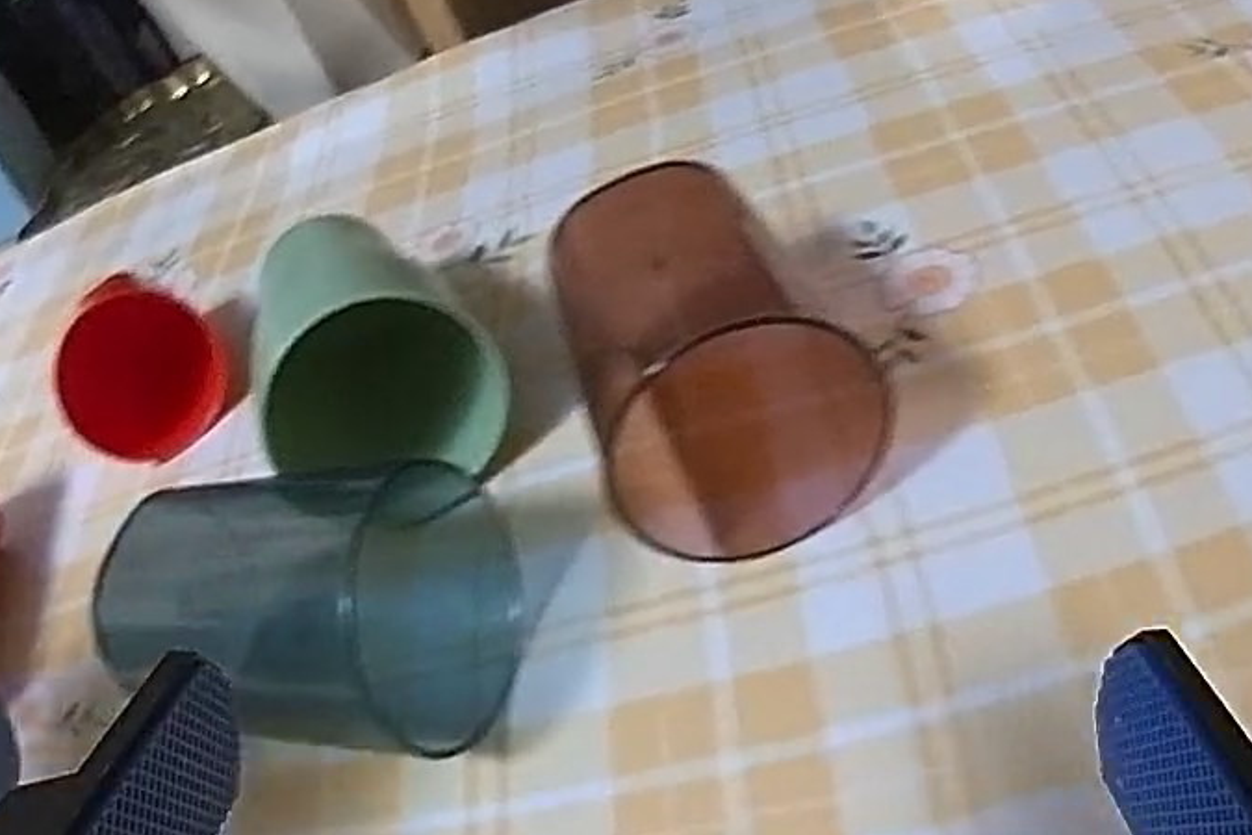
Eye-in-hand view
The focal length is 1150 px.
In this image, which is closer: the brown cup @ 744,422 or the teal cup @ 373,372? brown cup
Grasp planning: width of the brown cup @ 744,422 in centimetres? 5.8
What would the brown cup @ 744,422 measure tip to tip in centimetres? 10.6
